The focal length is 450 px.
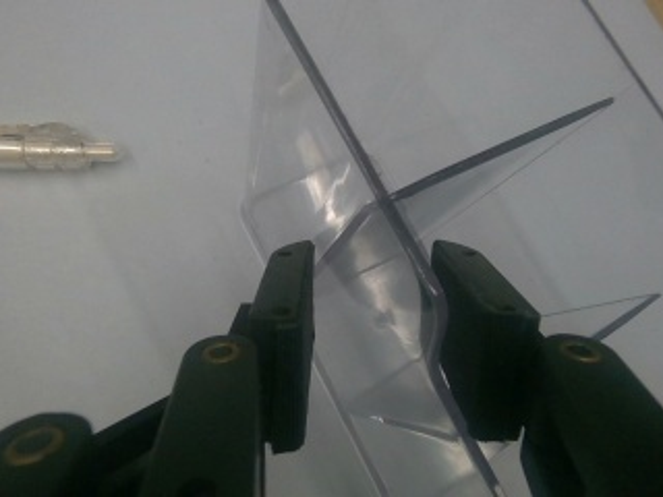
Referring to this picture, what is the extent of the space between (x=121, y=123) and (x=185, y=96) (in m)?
0.026

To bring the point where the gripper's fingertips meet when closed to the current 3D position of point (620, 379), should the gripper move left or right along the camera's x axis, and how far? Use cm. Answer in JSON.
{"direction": "right", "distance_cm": 3.3}

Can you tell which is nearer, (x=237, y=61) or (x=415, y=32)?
(x=237, y=61)

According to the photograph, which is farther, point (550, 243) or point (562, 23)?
point (562, 23)

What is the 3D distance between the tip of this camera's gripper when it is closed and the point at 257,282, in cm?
5.8

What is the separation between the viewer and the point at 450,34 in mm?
216

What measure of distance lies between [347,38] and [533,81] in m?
0.095

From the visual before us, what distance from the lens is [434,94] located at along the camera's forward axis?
20.3cm

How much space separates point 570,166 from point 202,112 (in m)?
0.167

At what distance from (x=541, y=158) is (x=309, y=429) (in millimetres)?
157

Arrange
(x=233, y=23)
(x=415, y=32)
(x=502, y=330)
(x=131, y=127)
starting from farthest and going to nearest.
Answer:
(x=415, y=32) > (x=233, y=23) > (x=131, y=127) > (x=502, y=330)

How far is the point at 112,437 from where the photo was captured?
0.057 metres

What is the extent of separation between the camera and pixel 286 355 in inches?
2.65

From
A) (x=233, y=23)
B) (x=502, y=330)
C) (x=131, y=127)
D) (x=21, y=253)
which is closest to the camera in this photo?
(x=502, y=330)

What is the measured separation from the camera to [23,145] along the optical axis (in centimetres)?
14.9

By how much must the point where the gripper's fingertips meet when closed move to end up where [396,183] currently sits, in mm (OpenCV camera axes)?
(20, -33, 74)

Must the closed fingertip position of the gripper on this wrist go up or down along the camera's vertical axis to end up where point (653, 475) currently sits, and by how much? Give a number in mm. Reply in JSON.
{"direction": "down", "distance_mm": 17}

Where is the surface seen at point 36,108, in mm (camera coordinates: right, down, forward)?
(-105, -50, 157)

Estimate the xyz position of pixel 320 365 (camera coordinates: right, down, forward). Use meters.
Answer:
(-0.004, 0.040, 0.155)

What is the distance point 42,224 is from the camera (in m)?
0.147

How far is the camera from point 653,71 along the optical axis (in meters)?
0.244

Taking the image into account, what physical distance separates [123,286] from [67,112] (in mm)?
68

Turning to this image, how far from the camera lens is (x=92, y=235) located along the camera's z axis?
0.493ft

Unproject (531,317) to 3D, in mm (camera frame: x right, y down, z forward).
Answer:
(30, 11, 69)

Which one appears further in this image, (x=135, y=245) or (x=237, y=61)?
(x=237, y=61)

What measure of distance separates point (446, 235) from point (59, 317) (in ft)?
0.470

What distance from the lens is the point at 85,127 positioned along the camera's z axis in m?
0.160
